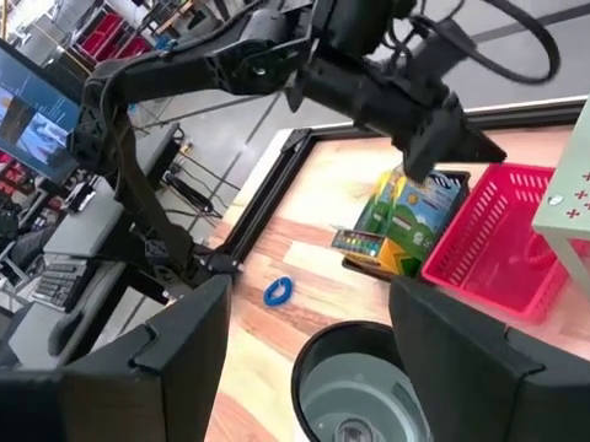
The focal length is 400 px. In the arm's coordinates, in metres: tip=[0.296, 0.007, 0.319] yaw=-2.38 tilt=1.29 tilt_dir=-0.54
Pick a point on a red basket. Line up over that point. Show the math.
Red basket: at (492, 262)
Where the gripper would land: below the image
Gap right in the image ≈ 0.007 m
Gap up in the image ≈ 0.224 m
Image right, in the arm's axes = (cos(yaw), sin(yaw)) = (cos(-2.38), sin(-2.38)) = (-0.724, -0.690)
Image up, in the arm's axes = (-sin(yaw), cos(yaw)) = (0.690, -0.724)
Move = gap right · image right + gap up · image up = 0.007 · (-0.724, -0.690) + 0.224 · (0.690, -0.724) = (0.149, -0.167) m
New position = tip + move = (0.296, 0.007) + (0.149, -0.167) = (0.445, -0.160) m
Distance to move = √(0.149² + (-0.167)²) = 0.224 m
Already lined up (within 0.02 m)? 0.224 ≥ 0.02, so no
